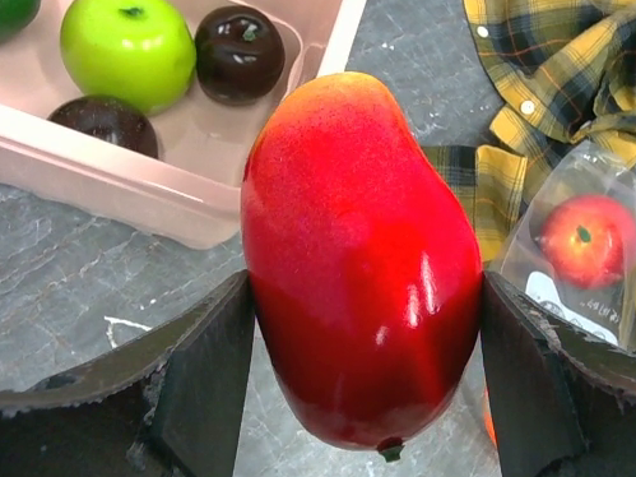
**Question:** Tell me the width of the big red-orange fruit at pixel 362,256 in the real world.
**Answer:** ~6.0 cm

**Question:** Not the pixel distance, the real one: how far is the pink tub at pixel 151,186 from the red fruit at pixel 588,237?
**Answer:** ~32.0 cm

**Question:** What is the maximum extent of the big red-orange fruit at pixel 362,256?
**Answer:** ~10.2 cm

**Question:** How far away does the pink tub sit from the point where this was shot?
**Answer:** ~19.2 cm

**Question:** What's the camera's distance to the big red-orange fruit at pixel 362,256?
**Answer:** ~11.6 cm

